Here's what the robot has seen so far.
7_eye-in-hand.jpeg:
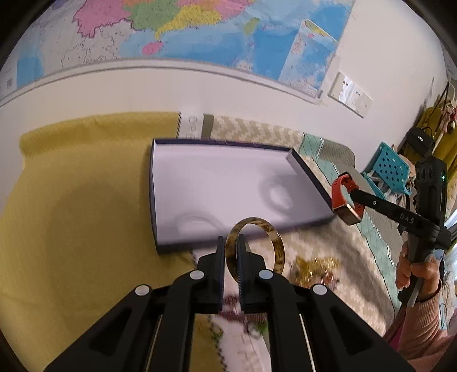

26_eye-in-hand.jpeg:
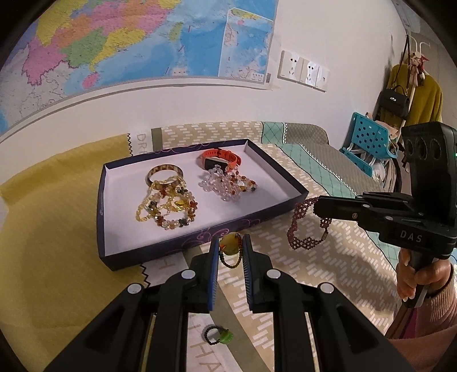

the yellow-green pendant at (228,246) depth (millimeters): 123
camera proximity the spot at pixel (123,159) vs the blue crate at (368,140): spot at pixel (123,159)
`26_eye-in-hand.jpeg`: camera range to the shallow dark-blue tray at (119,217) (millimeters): 206
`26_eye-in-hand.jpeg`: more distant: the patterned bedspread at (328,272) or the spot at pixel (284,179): spot at pixel (284,179)
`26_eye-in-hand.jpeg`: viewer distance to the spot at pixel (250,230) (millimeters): 229
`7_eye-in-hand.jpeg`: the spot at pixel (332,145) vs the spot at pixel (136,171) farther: spot at pixel (332,145)
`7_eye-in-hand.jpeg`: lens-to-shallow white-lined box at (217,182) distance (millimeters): 270
